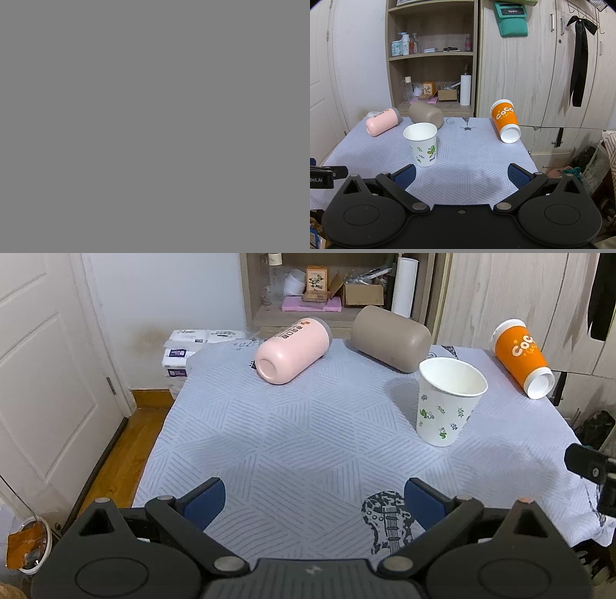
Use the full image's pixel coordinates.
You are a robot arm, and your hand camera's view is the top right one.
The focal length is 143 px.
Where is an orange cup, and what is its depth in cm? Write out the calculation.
Position in the image: (506, 120)
Endpoints: (494, 124), (517, 118)
Apparent span = sqrt((517 - 494)^2 + (124 - 118)^2) = 24 px
True span ≈ 6.9 cm
Distance = focal length * true span / apparent span = 143 * 6.9 / 24 = 41.1 cm
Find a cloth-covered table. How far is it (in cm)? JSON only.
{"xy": [472, 149], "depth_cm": 36.4}
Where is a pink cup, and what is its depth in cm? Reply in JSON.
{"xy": [383, 123], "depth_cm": 39.7}
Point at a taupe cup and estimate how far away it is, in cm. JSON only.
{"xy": [427, 114], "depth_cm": 39.5}
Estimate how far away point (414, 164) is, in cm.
31.3
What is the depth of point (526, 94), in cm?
65.3
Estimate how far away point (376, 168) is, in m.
0.29
